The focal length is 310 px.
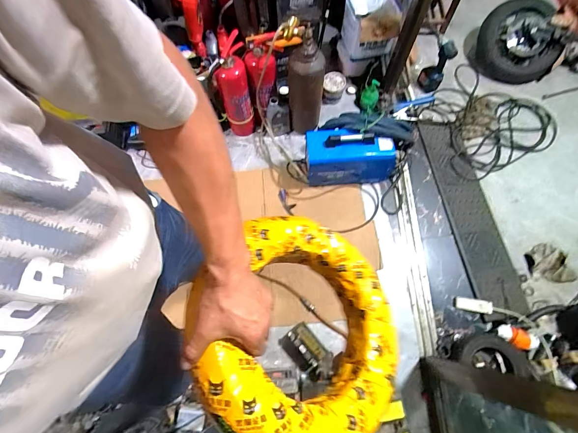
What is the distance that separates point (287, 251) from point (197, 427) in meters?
0.950

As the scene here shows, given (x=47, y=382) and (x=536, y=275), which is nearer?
(x=47, y=382)

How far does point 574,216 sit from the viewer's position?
146.5cm

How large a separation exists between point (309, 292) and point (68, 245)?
1.121 m

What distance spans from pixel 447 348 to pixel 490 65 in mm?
1563

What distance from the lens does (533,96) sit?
5.601 ft

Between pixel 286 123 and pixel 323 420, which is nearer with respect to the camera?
pixel 323 420

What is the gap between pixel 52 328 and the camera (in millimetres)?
238

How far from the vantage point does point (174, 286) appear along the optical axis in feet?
2.270

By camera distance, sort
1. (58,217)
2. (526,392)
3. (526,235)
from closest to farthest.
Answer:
(58,217) < (526,392) < (526,235)

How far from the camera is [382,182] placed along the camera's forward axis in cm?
144.4

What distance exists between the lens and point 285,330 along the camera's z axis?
1256 millimetres

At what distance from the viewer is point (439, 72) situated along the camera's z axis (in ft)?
5.325

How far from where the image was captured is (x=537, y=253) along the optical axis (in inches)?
55.15

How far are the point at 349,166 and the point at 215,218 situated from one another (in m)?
1.035

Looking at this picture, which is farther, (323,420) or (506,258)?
(506,258)

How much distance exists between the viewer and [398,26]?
133.6 cm

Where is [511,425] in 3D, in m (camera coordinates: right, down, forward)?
(0.659, 0.620, 0.915)

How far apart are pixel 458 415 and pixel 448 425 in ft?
0.174

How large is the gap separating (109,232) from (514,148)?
1922 mm

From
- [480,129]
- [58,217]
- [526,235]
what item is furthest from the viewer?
[480,129]

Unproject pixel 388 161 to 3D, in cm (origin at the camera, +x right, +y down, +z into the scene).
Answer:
(42.0, -23.3, 130.3)

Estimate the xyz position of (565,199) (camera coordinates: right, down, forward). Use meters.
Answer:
(1.344, -0.082, 1.501)
